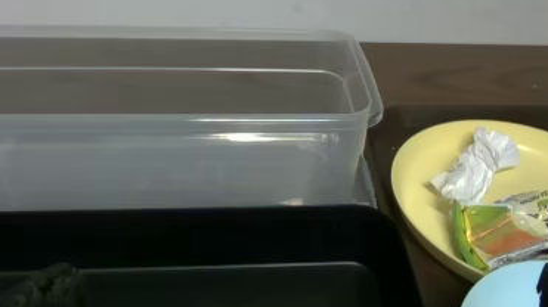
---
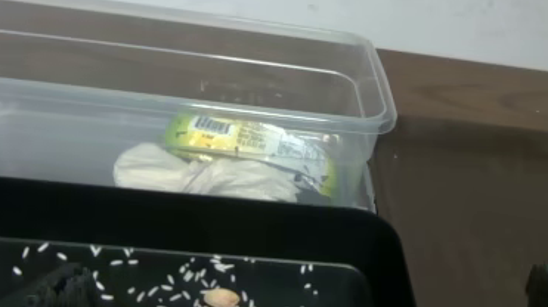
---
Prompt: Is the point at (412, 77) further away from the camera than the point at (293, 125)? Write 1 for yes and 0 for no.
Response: 1

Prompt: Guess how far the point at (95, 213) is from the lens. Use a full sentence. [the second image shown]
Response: The camera sees the point at (95, 213) at a depth of 29.9 cm.

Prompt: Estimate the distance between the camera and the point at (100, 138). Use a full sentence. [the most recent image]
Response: The point at (100, 138) is at a depth of 28.4 cm.

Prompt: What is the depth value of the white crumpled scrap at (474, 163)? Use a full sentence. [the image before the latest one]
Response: The camera sees the white crumpled scrap at (474, 163) at a depth of 34.8 cm.

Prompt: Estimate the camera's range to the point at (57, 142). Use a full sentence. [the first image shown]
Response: The point at (57, 142) lies at roughly 27.7 cm from the camera.

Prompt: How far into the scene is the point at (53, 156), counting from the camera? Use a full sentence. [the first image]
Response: The point at (53, 156) sits 28.5 cm from the camera.

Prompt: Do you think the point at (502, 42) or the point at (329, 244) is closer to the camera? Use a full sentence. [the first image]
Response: Comparing the point at (502, 42) with the point at (329, 244), the nearer to the camera is the point at (329, 244).

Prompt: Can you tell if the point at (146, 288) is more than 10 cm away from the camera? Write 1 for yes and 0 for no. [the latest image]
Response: 1

